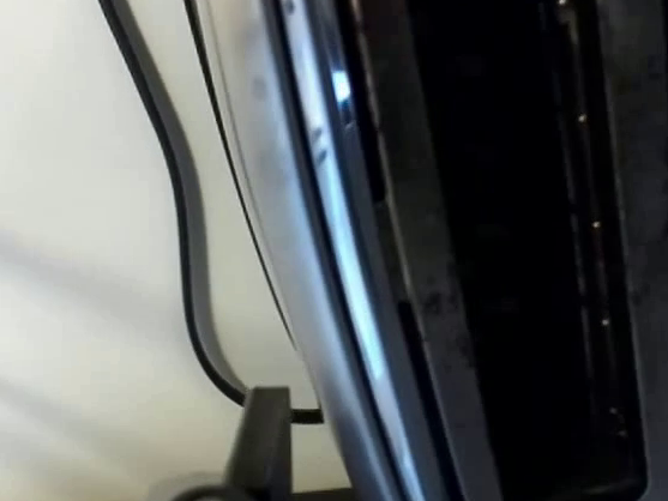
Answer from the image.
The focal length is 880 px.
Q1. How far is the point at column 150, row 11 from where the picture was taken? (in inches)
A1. It's 13.1 in away.

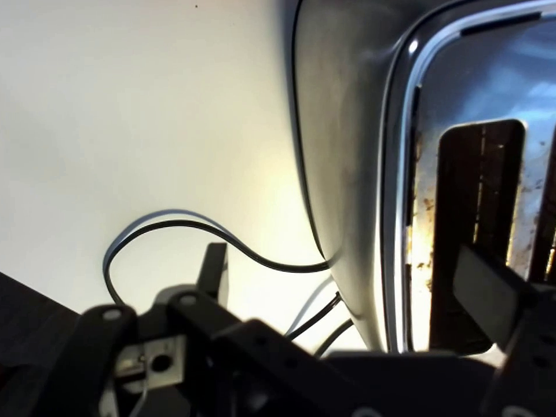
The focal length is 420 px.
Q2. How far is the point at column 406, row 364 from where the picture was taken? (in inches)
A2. It's 3.7 in away.

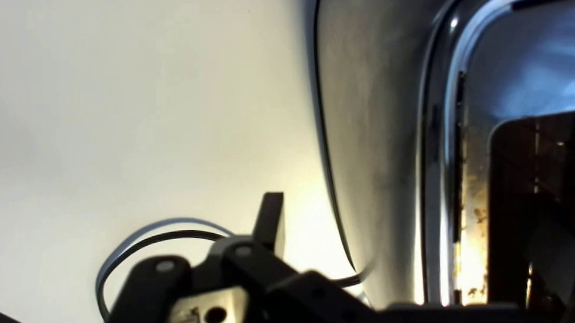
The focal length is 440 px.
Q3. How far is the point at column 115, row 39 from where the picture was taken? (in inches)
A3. It's 12.0 in away.

